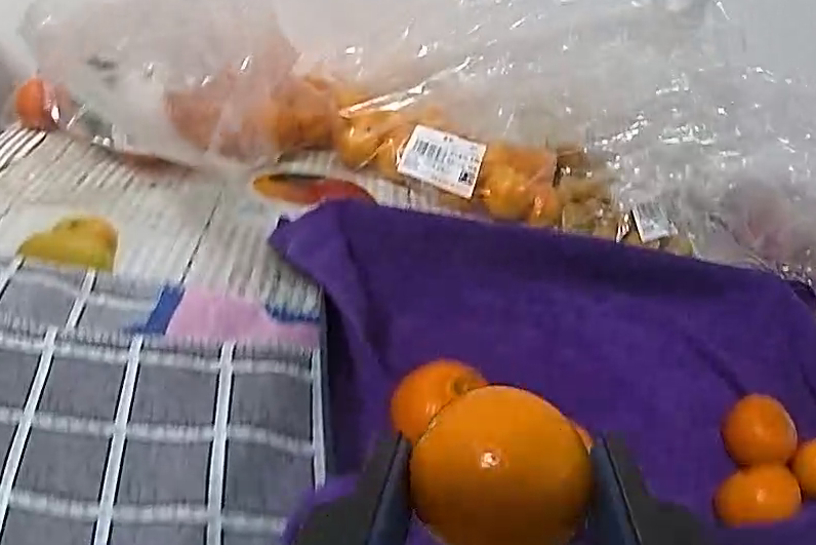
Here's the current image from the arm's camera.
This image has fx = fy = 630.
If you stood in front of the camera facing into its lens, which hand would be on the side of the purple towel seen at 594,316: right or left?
Left

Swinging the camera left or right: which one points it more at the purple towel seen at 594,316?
Right

